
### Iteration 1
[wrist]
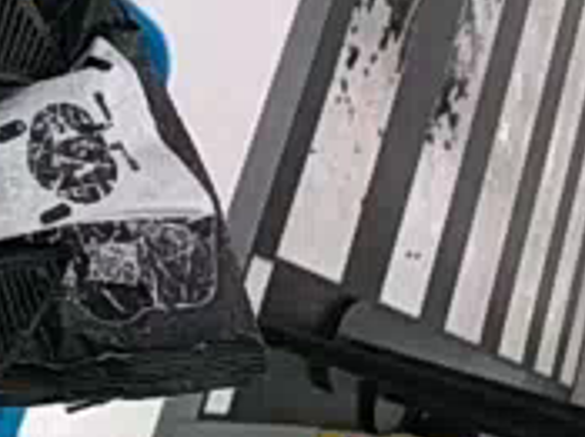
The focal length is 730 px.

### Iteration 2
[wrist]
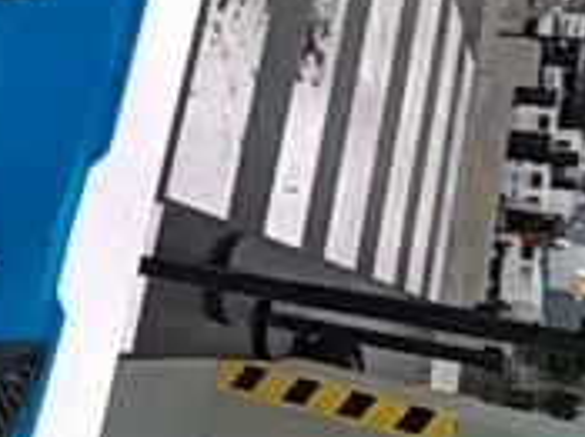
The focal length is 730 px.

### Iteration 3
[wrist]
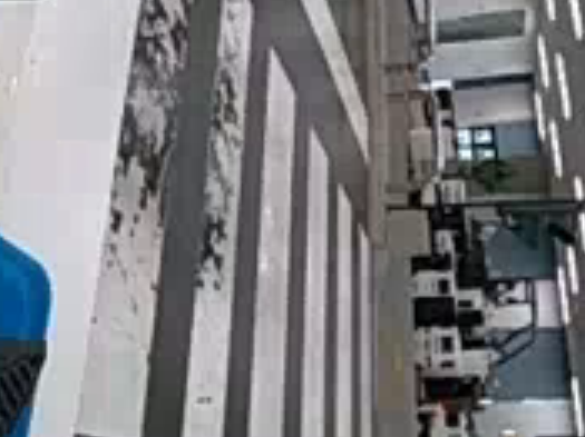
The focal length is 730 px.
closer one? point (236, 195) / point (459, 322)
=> point (236, 195)
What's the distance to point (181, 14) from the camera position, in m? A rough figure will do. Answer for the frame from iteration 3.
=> 2.9
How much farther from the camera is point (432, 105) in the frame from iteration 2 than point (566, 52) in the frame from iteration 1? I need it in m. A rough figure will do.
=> 1.1
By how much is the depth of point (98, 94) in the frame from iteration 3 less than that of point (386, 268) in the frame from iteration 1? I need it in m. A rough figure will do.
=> 1.9
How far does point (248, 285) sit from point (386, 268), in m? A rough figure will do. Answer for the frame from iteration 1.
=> 0.8
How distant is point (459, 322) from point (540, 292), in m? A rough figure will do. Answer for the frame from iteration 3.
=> 1.6
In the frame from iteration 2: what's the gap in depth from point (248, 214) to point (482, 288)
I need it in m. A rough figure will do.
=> 5.0
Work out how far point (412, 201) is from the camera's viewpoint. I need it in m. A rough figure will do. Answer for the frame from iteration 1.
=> 2.7
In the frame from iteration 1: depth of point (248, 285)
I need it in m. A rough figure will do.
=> 1.9
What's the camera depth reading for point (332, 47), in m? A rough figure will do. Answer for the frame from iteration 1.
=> 2.0
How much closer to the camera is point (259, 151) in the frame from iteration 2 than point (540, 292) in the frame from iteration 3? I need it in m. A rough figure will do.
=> 8.4
